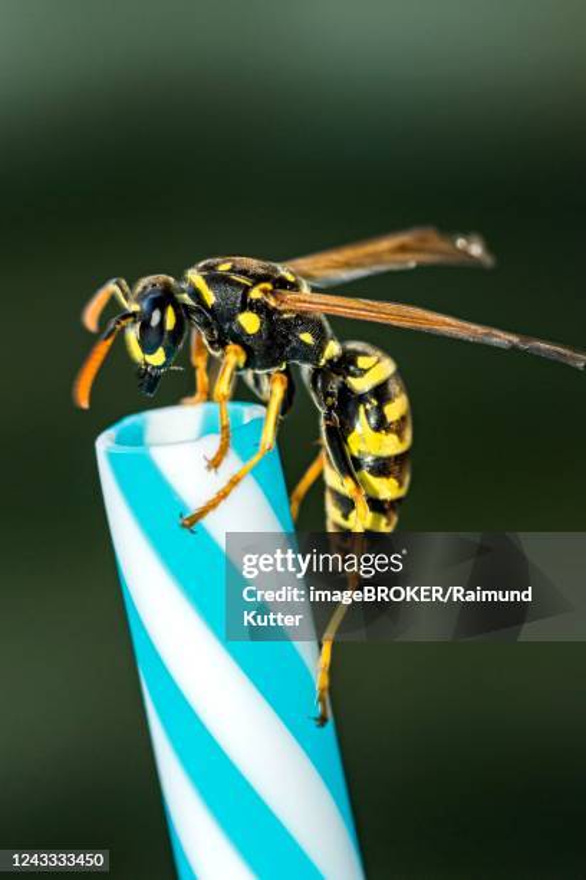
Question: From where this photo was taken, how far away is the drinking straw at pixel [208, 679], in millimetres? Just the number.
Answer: 56

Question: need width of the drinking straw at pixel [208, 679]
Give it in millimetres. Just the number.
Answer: 5

